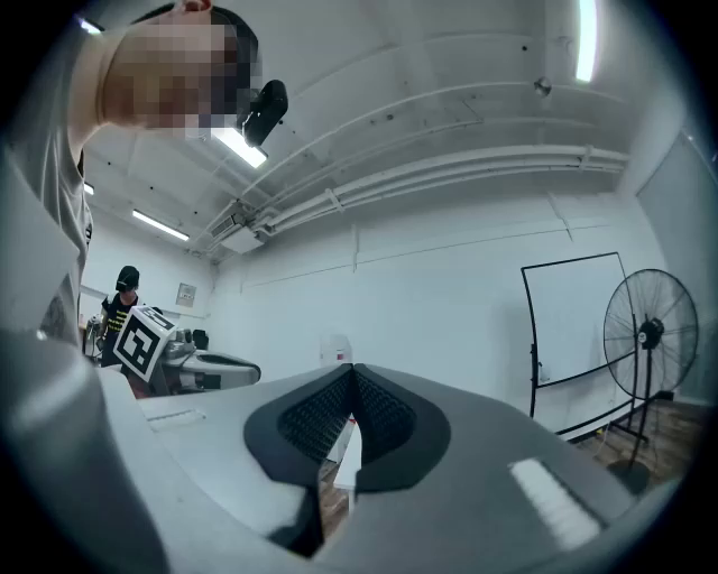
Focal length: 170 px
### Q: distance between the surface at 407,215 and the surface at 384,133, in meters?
~1.115 meters

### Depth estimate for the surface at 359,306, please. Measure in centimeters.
~178.9 centimeters

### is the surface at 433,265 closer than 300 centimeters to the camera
Yes

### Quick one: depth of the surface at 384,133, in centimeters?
~168.2 centimeters

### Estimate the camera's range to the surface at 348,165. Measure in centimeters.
~168.9 centimeters

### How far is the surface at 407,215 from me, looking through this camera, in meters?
~1.850 meters

